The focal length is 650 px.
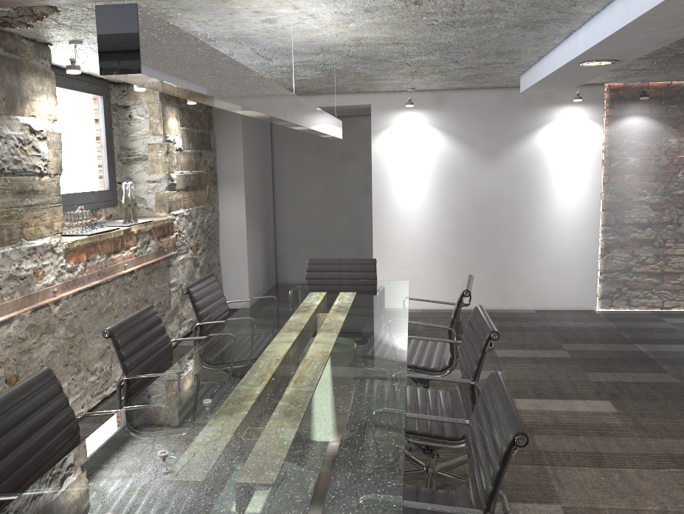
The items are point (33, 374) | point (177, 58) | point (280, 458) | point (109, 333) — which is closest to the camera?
point (177, 58)

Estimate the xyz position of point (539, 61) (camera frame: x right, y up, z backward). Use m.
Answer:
(1.37, 1.35, -4.56)

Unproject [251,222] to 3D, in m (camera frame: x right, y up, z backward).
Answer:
(-0.96, 0.36, -6.89)

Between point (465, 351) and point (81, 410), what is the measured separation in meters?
2.39

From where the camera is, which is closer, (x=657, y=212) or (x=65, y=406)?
(x=65, y=406)

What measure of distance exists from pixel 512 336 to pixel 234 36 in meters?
3.42

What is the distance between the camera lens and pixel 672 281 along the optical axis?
4.54m

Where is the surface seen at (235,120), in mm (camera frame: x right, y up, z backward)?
(-1062, 1368, -6532)

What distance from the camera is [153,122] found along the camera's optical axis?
205 inches

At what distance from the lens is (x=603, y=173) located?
6.18m

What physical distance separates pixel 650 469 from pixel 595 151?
3.79 metres

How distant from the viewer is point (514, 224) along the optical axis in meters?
6.38

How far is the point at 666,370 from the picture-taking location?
4.58m

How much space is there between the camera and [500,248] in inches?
253

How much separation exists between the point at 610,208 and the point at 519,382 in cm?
237

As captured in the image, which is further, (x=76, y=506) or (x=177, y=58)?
(x=76, y=506)

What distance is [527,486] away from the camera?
2.99m

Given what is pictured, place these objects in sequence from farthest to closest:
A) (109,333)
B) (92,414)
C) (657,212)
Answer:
(657,212), (109,333), (92,414)

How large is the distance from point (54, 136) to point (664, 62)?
161 inches

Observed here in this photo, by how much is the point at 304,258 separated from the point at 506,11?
5284 millimetres

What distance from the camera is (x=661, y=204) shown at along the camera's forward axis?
4.74 m

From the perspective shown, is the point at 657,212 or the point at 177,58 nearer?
the point at 177,58

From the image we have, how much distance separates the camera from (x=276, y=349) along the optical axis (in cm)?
273
